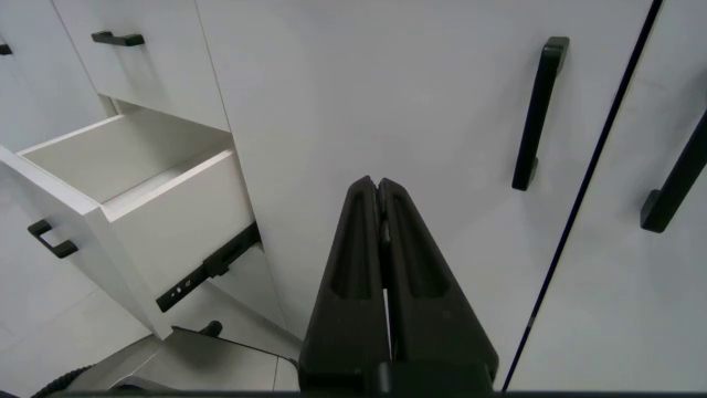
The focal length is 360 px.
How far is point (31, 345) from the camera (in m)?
0.865
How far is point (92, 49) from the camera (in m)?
0.571
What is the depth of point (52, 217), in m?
0.465
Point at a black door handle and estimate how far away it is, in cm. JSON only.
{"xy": [556, 45], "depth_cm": 20.2}
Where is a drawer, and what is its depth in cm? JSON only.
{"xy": [156, 73], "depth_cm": 49.7}
